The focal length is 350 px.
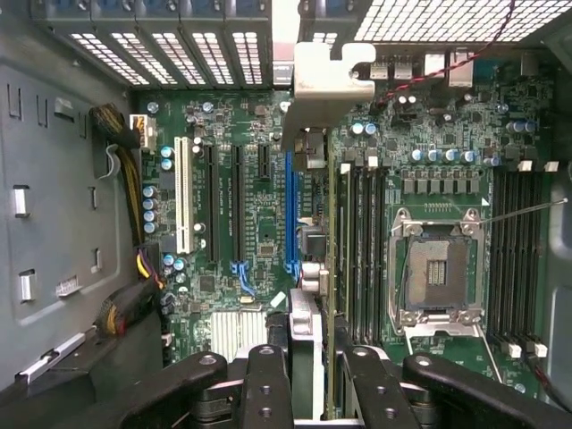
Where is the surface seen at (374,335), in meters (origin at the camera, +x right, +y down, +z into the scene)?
(0.071, 0.093, 0.280)

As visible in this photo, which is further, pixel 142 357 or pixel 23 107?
pixel 142 357

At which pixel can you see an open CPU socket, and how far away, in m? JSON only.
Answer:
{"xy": [435, 273], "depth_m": 0.279}

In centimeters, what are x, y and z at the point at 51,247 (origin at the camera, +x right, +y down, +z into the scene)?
(-11.7, 1.4, 17.4)

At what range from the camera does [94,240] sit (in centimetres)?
21.7

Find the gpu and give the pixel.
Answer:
(332, 269)

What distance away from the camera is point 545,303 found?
28.3 cm

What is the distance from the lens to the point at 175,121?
26.9 centimetres

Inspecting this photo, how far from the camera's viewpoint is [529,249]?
11.07 inches

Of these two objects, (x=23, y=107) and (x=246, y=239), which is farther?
(x=246, y=239)

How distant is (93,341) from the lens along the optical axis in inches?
7.72

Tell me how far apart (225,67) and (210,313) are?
0.596 feet

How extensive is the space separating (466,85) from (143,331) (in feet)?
0.906

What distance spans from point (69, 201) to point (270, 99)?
0.156m

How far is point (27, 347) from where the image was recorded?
0.511 ft

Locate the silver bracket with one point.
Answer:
(326, 80)

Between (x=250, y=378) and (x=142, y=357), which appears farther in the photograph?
(x=142, y=357)

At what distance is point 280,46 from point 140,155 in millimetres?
141

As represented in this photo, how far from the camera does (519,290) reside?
280 millimetres

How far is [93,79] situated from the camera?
21.3 centimetres
